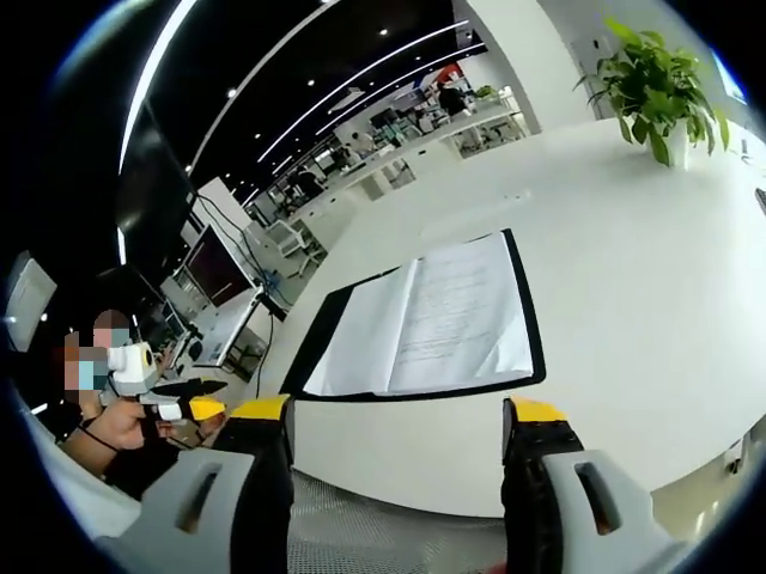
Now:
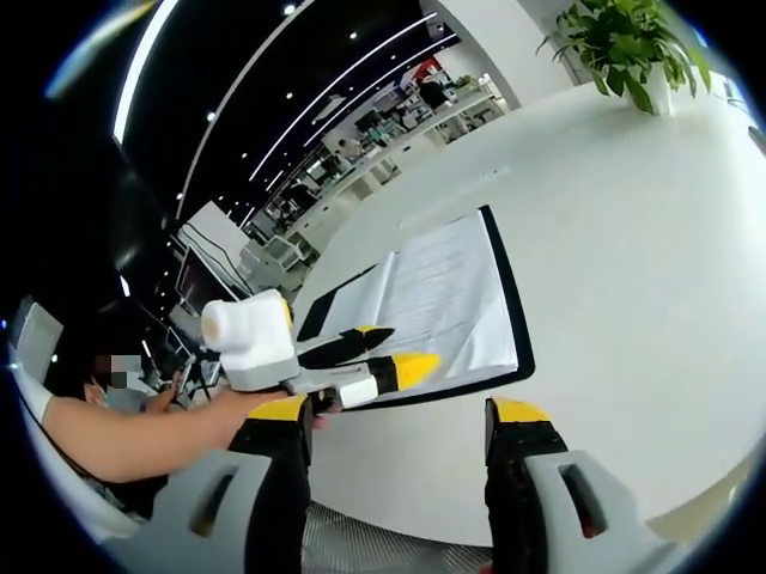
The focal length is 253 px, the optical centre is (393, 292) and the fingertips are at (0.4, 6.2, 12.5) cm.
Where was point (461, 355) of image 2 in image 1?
[488, 360]
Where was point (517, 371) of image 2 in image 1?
[532, 376]
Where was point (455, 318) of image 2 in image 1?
[481, 328]
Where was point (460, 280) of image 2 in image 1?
[485, 295]
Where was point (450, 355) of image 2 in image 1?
[477, 359]
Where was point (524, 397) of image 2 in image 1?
[540, 397]
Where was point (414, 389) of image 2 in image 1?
[444, 385]
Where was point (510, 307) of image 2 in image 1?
[528, 323]
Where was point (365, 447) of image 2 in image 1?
[385, 434]
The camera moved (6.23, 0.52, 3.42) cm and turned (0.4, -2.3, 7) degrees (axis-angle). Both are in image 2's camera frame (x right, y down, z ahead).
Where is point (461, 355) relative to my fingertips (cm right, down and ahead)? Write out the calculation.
Same point in image 1: (488, 360)
Lens distortion: too large to triangulate
Depth by eye ≈ 22.8 cm
Right of the camera ≈ 6.5 cm
Down from the camera ≈ 6.0 cm
From the fingertips = (right, down, depth) − fingertips = (6.5, 6.0, 22.8) − (0.4, 6.2, 12.5) = (6.1, -0.2, 10.3) cm
Between the fingers? no
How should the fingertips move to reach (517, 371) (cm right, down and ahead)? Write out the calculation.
Same point in image 1: (532, 376)
Lens distortion: too large to triangulate
Depth by eye ≈ 19.0 cm
Right of the camera ≈ 10.6 cm
Down from the camera ≈ 6.8 cm
From the fingertips = (right, down, depth) − fingertips = (10.6, 6.8, 19.0) − (0.4, 6.2, 12.5) = (10.2, 0.6, 6.5) cm
Between the fingers? no
